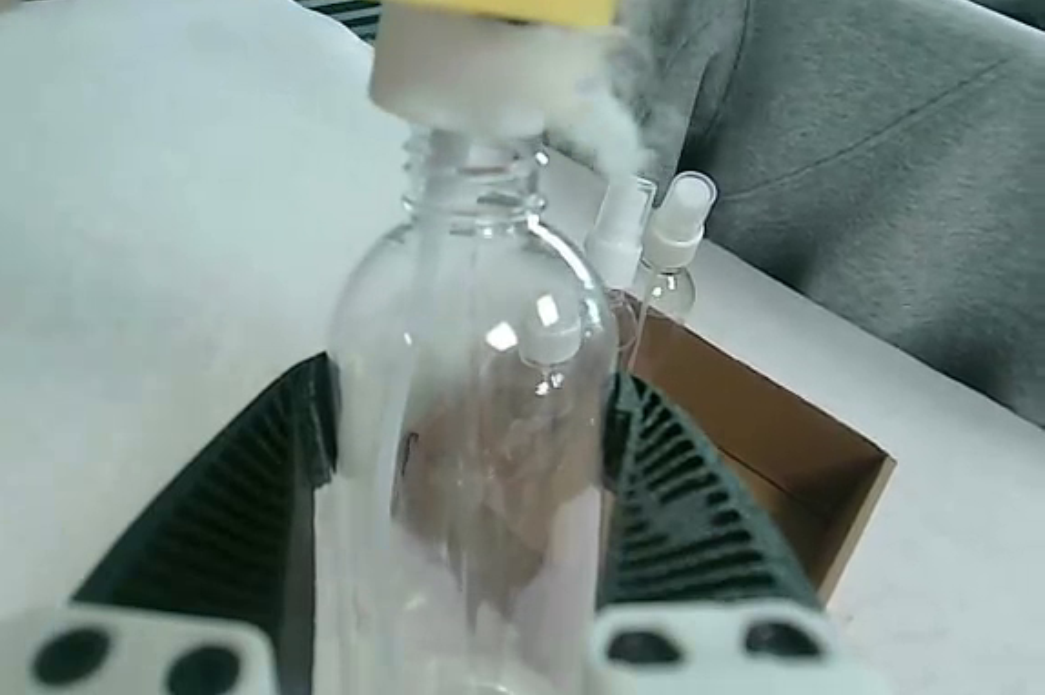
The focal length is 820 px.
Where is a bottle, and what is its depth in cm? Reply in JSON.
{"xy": [472, 348], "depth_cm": 11.8}
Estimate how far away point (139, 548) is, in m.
0.087
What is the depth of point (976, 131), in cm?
43.7
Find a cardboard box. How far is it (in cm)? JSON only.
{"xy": [816, 475], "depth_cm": 36.7}
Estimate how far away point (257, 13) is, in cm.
68.6
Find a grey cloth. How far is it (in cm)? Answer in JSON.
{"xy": [860, 111], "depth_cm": 48.0}
